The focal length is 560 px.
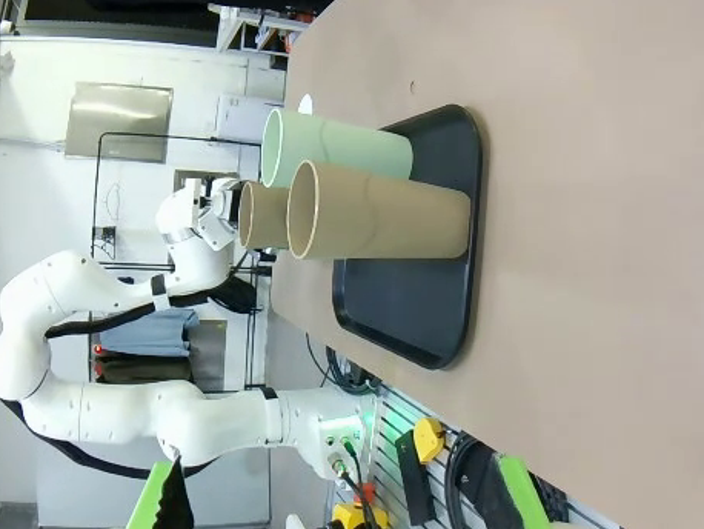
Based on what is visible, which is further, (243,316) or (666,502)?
(243,316)

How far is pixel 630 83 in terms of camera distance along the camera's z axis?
338 mm

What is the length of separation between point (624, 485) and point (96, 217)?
4137mm

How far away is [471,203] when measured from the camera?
1.648 feet

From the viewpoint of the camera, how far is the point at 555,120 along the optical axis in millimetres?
410

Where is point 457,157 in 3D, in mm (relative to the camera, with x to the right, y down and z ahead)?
(104, -106, 535)

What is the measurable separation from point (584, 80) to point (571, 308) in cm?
17.2

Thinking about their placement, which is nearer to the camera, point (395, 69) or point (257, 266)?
point (395, 69)

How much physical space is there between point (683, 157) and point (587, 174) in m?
0.087

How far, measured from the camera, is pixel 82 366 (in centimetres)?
386.0

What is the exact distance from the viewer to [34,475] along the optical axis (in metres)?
3.835

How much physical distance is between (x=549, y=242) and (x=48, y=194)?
415.7 cm

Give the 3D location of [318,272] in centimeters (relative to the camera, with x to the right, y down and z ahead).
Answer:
(-5.4, 1.4, 90.8)

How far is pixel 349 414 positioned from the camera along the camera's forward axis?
1003mm

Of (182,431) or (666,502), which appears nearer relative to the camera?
(666,502)

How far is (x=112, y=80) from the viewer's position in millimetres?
3818

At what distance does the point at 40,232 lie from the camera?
12.306ft

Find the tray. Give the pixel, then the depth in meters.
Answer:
(425, 286), 0.585 meters
